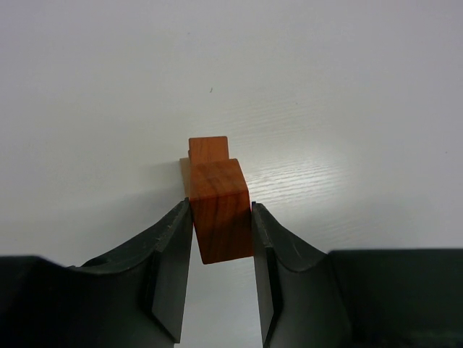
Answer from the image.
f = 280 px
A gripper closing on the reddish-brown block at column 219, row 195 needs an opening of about 0.028 m.
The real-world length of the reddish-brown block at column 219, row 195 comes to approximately 0.055 m.
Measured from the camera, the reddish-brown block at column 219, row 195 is 0.136 m away.
